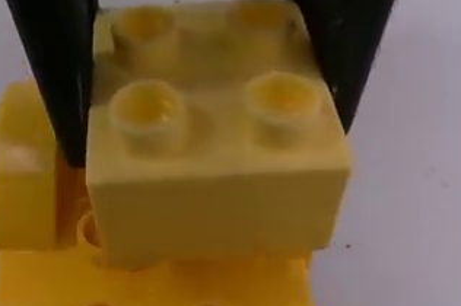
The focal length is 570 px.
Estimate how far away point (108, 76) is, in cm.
8.1
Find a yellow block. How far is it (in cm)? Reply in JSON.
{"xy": [218, 153], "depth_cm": 7.5}
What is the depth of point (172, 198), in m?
0.077
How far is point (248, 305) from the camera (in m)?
0.093
